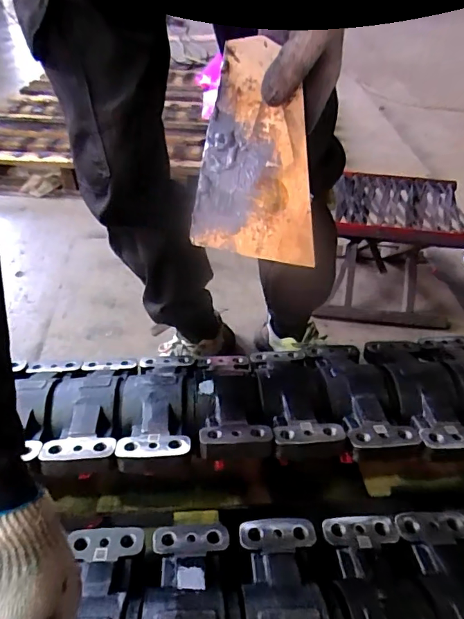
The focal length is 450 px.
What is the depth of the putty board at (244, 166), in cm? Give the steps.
Edge pixels: (280, 46), (245, 256)
Physical span ≈ 18.6 cm
Span in pixels = sqrt((280 - 245)^2 + (256 - 46)^2) = 213 px
Distance from the camera = focal length * physical span / span in pixels = 450 * 18.6 / 213 = 39.3 cm
